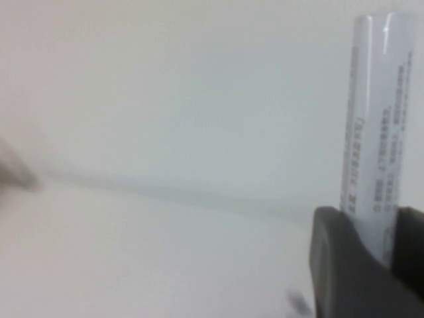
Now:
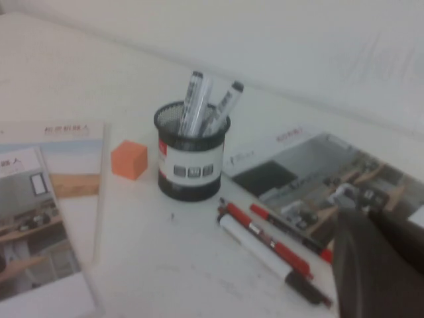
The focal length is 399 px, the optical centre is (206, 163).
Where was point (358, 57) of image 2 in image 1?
out of view
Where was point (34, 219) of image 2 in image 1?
out of view
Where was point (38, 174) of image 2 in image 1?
out of view
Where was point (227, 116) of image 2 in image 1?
out of view
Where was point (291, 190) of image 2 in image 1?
out of view
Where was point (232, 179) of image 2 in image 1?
out of view
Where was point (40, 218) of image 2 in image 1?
out of view
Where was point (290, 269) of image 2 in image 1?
out of view
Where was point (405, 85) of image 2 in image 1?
out of view
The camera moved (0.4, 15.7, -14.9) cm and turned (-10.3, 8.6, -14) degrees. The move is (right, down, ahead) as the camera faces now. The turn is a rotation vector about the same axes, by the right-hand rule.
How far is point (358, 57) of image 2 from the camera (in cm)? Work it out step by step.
Same point in image 1: out of view, so can't triangulate
Depth by eye: about 69.5 cm
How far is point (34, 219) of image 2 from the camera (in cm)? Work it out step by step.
Same point in image 1: out of view, so can't triangulate
Depth by eye: about 47.2 cm
